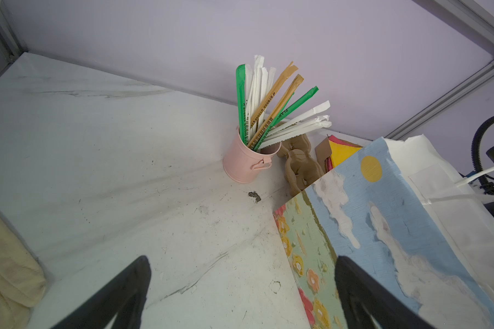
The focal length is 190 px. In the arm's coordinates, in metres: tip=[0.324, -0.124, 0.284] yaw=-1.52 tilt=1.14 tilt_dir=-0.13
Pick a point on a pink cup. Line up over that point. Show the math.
Pink cup: pixel (243, 162)
Spot straight below the gripper: (185, 297)
Error right in the image ≈ 0.069 m
Error up in the image ≈ 0.207 m
Image right, in the arm's axes = (cos(yaw), sin(yaw)) = (cos(-1.52), sin(-1.52)) = (0.051, -0.999)
Image up, in the arm's axes = (-sin(yaw), cos(yaw)) = (0.999, 0.051)
Move = error right · image right + error up · image up = 0.069 · (0.051, -0.999) + 0.207 · (0.999, 0.051) = (0.210, -0.058) m
New position = tip + move = (0.324, -0.124) + (0.210, -0.058) = (0.534, -0.182) m
Length of the move = √(0.210² + (-0.058)²) = 0.218 m
Lined up to begin with (within 0.02 m)? 0.218 ≥ 0.02, so no
